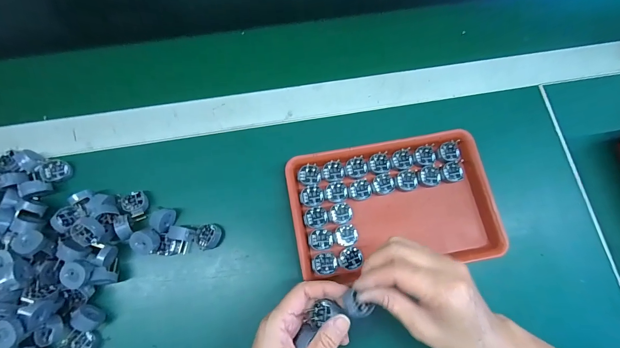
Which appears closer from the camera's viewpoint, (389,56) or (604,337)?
(604,337)

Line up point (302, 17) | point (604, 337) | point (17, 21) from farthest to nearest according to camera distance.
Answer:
point (302, 17) → point (17, 21) → point (604, 337)

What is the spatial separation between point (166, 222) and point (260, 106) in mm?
187

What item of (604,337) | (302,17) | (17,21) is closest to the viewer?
(604,337)

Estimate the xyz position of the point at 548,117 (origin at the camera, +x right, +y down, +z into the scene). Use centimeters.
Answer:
(32.5, -7.7, 40.2)

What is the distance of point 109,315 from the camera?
0.33m

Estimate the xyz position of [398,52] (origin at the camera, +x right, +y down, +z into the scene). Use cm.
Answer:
(31.6, -43.2, 104.9)

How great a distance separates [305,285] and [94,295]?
0.24 meters

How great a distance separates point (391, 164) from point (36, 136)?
0.45 metres

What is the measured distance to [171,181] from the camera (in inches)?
17.69

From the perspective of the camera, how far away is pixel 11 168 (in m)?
0.35

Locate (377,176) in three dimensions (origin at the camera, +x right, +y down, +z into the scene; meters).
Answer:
(0.083, 0.003, 0.365)

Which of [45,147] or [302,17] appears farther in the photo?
[302,17]

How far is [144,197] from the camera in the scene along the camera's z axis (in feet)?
1.16

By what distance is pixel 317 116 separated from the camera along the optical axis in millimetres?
405

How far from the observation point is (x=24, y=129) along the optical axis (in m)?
0.37

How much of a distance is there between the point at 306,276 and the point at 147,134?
0.27m

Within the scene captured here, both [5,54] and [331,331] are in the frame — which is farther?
[5,54]

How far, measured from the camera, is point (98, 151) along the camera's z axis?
386mm

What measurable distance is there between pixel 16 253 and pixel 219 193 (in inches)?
9.42

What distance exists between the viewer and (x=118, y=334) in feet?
1.07

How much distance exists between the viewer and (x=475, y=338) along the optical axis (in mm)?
229

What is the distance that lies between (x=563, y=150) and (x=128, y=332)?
22.81 inches
